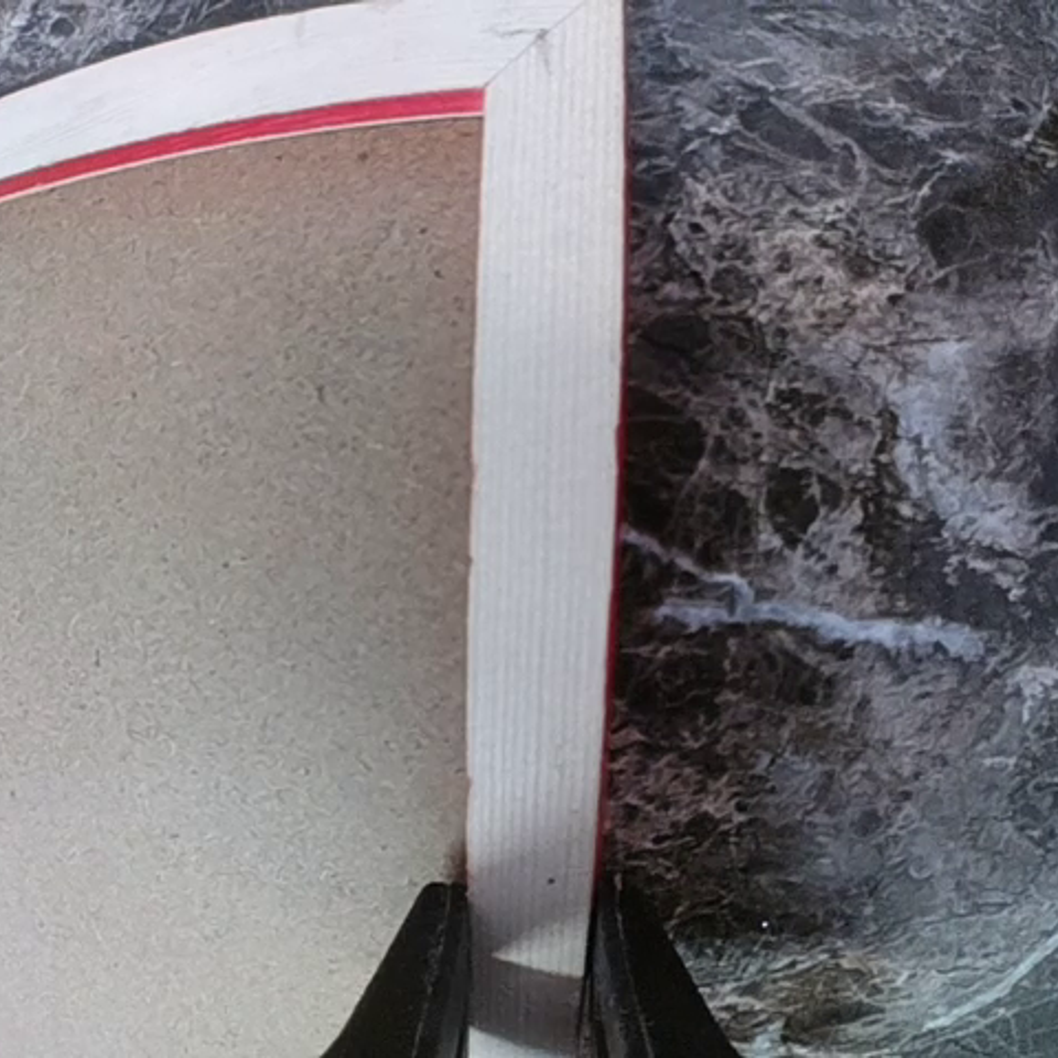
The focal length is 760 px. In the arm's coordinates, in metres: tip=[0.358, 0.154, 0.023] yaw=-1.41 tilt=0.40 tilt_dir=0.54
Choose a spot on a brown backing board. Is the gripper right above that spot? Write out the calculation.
Brown backing board: pixel (159, 417)
Where the gripper would land: (533, 909)
Offset right in the picture ~ -0.055 m
Offset up in the picture ~ 0.069 m
Picture right, in the arm's axes = (cos(yaw), sin(yaw)) = (cos(-1.41), sin(-1.41)) = (0.160, -0.987)
Picture up, in the arm's axes = (-sin(yaw), cos(yaw)) = (0.987, 0.160)
Move = offset right * picture right + offset up * picture up = -0.055 * (0.160, -0.987) + 0.069 * (0.987, 0.160) = (0.059, 0.065) m
New position = tip + move = (0.358, 0.154) + (0.059, 0.065) = (0.417, 0.219) m
Length of the move = sqrt(0.059**2 + 0.065**2) = 0.088 m
Lined up (within 0.02 m)? 0.088 >= 0.02, so no
